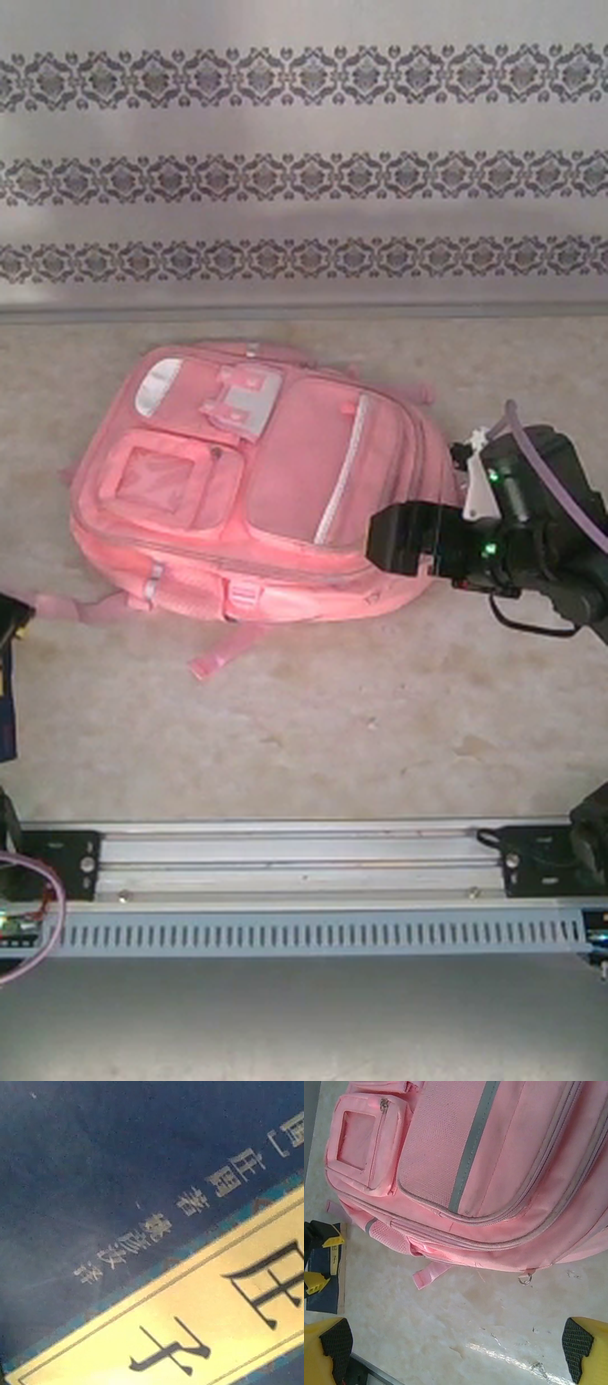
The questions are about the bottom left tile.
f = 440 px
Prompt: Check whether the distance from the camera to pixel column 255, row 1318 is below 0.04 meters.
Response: No.

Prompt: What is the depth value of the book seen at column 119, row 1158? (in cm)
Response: 7.5 centimeters.

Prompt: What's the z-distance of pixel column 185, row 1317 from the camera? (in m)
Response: 0.091 meters.

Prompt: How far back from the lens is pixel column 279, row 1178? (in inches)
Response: 3.0 inches.

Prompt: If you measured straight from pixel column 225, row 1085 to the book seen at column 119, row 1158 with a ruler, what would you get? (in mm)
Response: 22 millimeters.

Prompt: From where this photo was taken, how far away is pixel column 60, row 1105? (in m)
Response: 0.071 meters.

